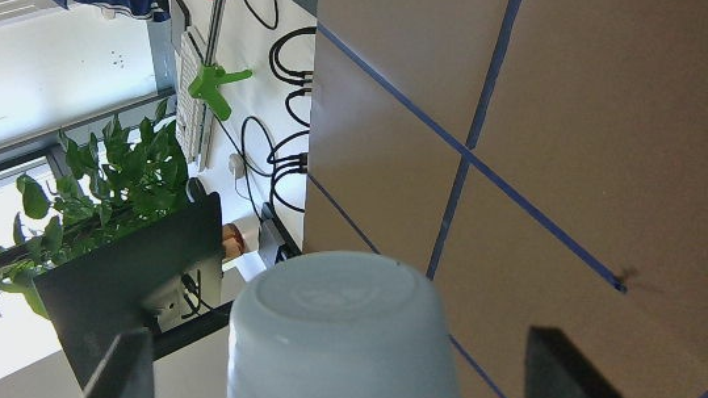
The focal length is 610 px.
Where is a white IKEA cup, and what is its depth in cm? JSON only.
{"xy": [342, 347], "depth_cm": 14.2}
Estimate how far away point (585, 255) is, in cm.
46.0
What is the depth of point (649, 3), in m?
0.352
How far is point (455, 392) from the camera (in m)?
0.158
